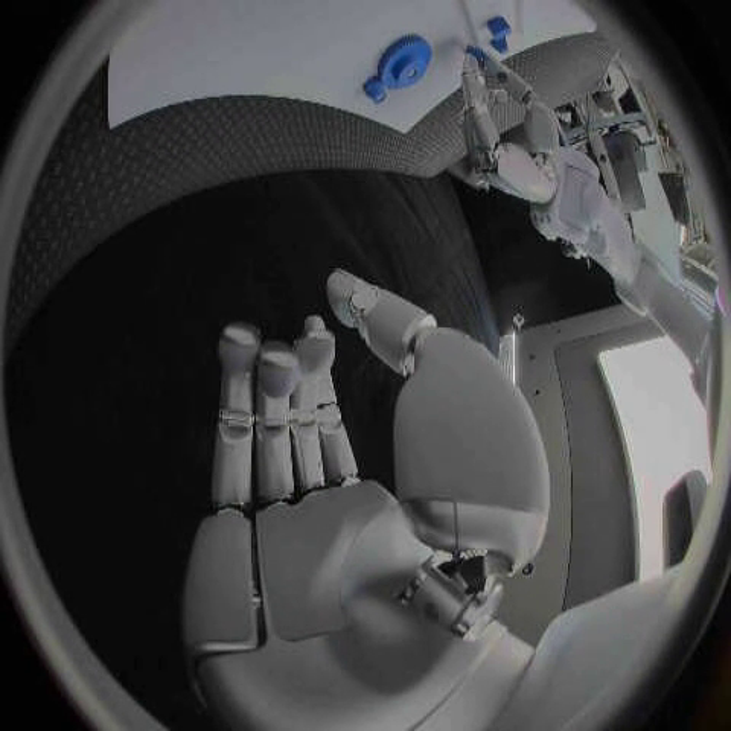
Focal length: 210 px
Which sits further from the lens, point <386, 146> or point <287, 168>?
Point <386, 146>

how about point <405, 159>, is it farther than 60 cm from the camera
No

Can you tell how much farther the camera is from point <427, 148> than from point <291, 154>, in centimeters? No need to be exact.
17 cm

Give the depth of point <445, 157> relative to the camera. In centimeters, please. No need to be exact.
47 cm

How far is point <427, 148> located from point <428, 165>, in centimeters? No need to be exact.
14 cm

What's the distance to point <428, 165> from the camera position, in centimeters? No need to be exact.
49 cm

